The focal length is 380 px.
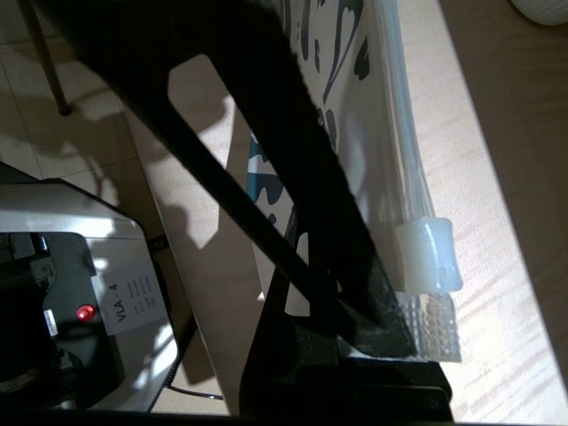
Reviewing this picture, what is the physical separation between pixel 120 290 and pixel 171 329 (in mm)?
109

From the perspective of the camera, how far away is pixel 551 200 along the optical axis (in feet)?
0.894

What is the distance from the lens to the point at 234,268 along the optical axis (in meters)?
0.201

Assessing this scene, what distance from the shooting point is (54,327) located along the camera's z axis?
0.616 metres

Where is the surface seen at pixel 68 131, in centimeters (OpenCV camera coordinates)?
(-49.3, -18.8, 87.9)

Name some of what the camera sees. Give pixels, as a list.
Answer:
- printed bag (344, 89)

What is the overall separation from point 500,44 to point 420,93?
3.41 inches

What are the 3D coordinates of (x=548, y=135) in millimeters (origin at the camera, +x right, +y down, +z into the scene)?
(197, -58, 278)

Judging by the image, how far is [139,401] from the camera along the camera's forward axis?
64.1cm

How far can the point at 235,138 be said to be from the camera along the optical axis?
0.203 m

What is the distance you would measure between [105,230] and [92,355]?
20.5 centimetres

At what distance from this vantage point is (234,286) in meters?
0.201

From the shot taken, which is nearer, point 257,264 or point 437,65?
point 257,264

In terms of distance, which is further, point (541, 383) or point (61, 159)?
point (61, 159)

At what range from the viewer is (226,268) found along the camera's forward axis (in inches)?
7.91

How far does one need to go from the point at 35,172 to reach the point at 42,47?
301mm

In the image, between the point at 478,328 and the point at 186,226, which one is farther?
the point at 478,328

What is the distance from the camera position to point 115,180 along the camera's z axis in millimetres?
897
